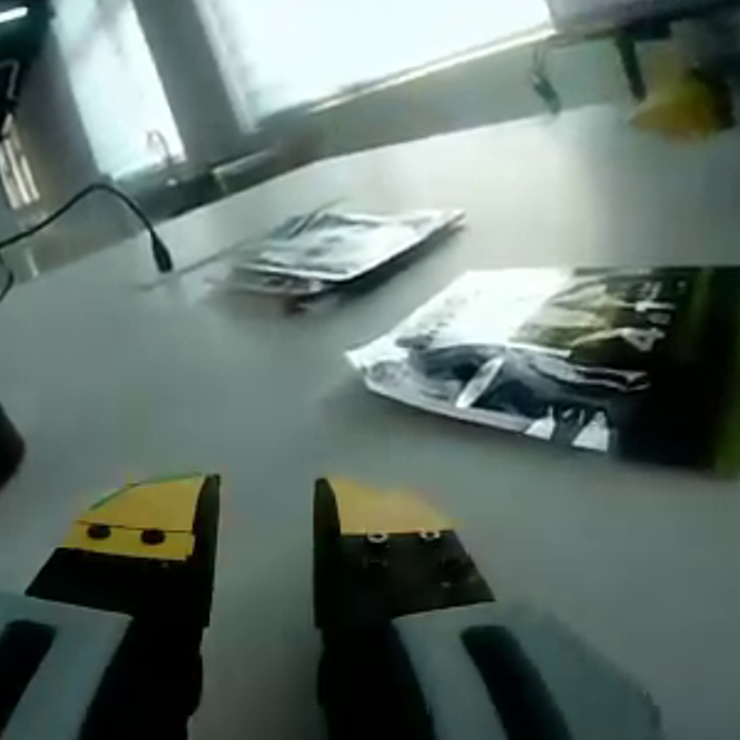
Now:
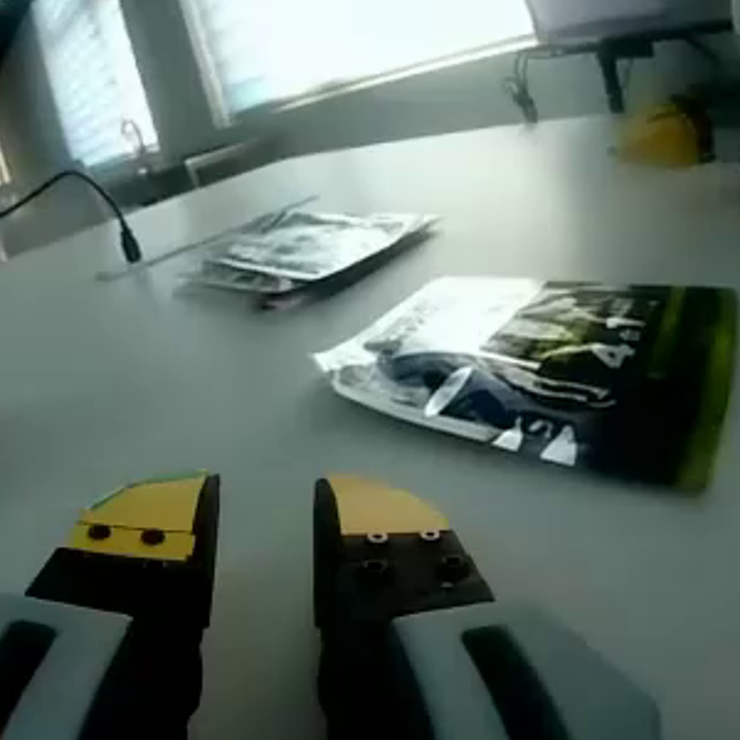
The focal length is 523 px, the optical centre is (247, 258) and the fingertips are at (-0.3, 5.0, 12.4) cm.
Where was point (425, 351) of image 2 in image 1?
[456, 344]
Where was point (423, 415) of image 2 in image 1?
[455, 408]
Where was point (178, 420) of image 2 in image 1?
[213, 424]
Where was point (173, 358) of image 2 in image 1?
[207, 364]
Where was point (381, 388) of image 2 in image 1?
[412, 383]
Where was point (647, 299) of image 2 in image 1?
[676, 281]
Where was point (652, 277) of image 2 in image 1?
[679, 258]
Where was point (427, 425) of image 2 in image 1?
[460, 417]
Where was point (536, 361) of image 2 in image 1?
[566, 349]
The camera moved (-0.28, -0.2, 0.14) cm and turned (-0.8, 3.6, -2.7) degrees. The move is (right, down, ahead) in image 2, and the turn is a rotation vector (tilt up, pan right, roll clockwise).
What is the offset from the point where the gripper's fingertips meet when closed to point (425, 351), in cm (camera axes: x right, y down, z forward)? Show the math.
In image 1: (456, 344)
Lens distortion: too large to triangulate
Depth by eye ≈ 21.4 cm
Right of the camera ≈ 7.7 cm
Down from the camera ≈ 4.0 cm
Offset = (right, down, depth) − fingertips = (7.7, 4.0, 21.4) − (-0.3, 5.0, 12.4) = (8.0, -1.0, 9.0) cm
If I closed now, would that point be between the fingertips? no
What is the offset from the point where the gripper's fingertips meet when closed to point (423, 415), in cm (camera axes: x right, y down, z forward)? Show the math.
In image 1: (455, 408)
Lens distortion: too large to triangulate
Depth by eye ≈ 17.4 cm
Right of the camera ≈ 6.3 cm
Down from the camera ≈ 5.6 cm
Offset = (right, down, depth) − fingertips = (6.3, 5.6, 17.4) − (-0.3, 5.0, 12.4) = (6.6, 0.6, 5.0) cm
If I closed now, would that point be between the fingertips? no
